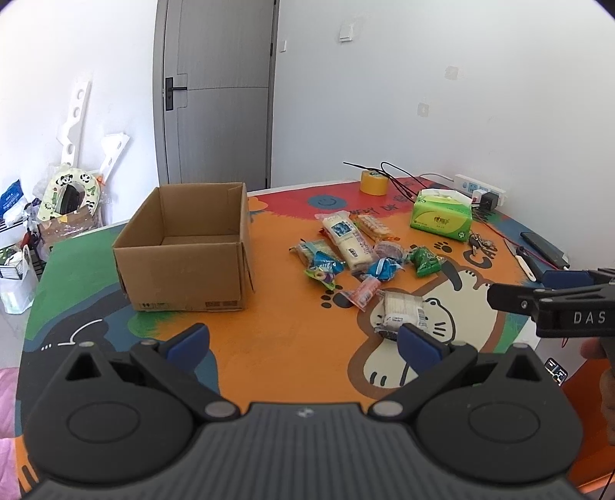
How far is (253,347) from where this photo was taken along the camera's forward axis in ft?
1.006

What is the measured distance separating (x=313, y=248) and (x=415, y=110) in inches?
34.91

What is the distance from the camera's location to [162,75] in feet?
4.688

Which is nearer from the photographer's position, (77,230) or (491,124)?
(491,124)

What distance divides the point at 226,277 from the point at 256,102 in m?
1.985

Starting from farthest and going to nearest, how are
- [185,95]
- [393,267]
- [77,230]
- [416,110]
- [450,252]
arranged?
[185,95]
[77,230]
[416,110]
[450,252]
[393,267]

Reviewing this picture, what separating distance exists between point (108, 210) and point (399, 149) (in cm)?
188.2

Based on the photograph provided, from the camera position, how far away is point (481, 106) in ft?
2.401

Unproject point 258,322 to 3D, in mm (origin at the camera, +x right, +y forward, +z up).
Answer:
(-56, 341, -78)

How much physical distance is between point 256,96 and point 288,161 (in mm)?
572

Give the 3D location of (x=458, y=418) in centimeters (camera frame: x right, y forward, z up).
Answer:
(3.5, 5.1, -3.7)

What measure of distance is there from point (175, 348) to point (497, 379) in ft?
0.370

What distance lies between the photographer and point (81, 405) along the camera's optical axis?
47 mm

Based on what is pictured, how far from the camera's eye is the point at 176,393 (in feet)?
0.206

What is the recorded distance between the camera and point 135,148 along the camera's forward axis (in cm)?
158.2

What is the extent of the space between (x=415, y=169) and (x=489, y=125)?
1.260 ft

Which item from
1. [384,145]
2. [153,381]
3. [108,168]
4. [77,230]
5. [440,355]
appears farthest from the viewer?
[108,168]

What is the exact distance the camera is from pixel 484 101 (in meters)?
0.713

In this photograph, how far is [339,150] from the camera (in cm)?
145.3

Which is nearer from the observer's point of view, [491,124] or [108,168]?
[491,124]

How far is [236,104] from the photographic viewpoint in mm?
1816

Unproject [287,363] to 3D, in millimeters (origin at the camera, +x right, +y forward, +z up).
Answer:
(-18, 292, -113)
